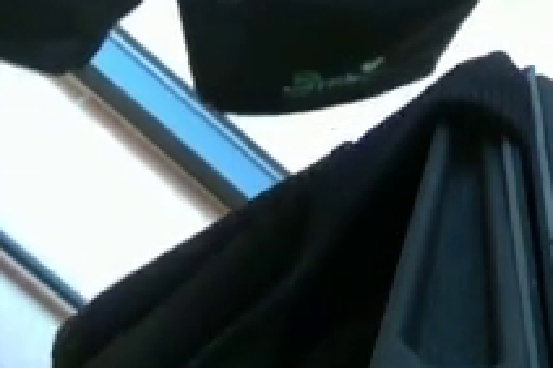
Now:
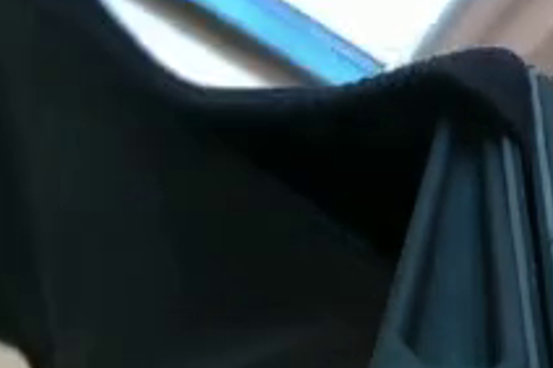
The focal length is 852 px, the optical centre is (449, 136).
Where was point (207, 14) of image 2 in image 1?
[218, 175]
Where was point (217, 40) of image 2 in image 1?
[222, 203]
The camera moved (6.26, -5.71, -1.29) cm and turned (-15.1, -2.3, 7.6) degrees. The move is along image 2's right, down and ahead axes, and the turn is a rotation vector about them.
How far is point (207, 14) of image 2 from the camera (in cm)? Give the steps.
Same point in image 1: (218, 175)
Lens distortion: small
With the camera's turn undone = (218, 175) rotated by (15.1, 2.3, -7.6) degrees = (243, -22)
Parallax in x = 243 - 207 = 36 px
Pixels from centre = 243 - 449 = -206 px
Depth = (focal length × move right - pixels from centre × move ahead) / parallax = (852 × 6.26 - (-206) × (-1.29)) / 36 = (5333.52 - 265.74) / 36 = 5067.78 / 36 = 140.8 cm
